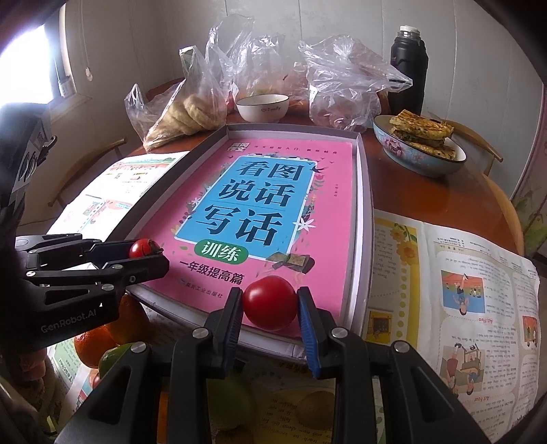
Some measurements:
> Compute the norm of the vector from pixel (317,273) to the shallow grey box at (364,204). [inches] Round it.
3
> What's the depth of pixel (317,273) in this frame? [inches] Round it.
6
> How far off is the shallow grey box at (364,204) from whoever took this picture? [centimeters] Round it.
17
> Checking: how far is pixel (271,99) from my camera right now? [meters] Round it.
0.41
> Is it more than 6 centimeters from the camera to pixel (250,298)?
yep
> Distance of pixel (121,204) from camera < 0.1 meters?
nope
